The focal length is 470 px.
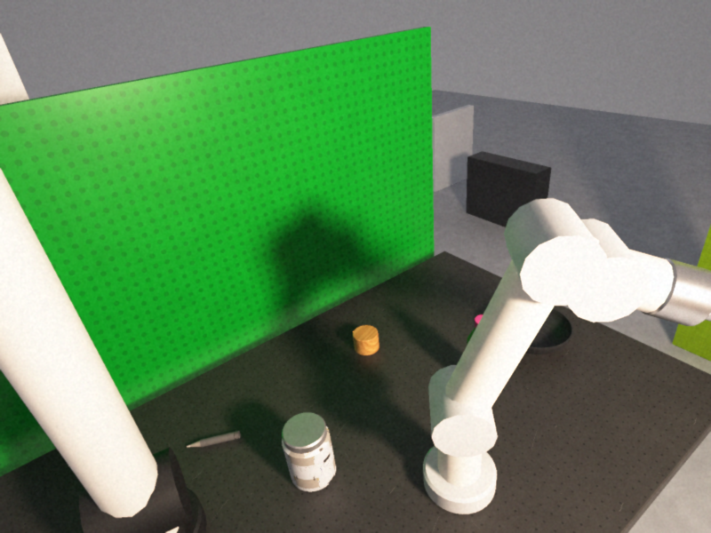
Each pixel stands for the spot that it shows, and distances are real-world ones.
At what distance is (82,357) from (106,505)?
22.7 centimetres

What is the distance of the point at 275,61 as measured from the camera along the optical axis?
90.3 centimetres

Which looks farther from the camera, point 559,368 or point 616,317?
point 559,368

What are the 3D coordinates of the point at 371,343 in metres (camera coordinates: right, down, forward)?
(0.033, 0.162, 0.982)

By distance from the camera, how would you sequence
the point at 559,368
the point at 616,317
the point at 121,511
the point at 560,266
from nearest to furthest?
the point at 560,266, the point at 616,317, the point at 121,511, the point at 559,368

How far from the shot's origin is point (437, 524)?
67.5 centimetres

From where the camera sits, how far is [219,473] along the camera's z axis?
78.5 cm

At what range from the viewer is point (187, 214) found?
90.9cm

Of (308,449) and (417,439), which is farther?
(417,439)

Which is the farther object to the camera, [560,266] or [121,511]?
[121,511]

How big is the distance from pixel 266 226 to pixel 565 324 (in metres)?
0.67

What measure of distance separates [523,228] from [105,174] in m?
0.69

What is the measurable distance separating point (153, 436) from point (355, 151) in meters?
0.73

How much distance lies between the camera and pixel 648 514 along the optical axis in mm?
1303

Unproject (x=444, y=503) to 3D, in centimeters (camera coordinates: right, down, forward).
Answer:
(13.0, 34.5, 68.1)

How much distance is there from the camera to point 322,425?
2.348ft

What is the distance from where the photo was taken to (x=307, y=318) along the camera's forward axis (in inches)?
47.02

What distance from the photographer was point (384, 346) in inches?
40.06

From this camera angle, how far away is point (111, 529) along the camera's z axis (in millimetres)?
590

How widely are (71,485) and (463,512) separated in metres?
0.65

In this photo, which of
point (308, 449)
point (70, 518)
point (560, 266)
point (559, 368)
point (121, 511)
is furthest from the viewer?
point (559, 368)

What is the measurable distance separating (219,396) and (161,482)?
32.0cm

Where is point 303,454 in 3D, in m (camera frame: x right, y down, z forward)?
(-0.077, 0.278, 0.693)
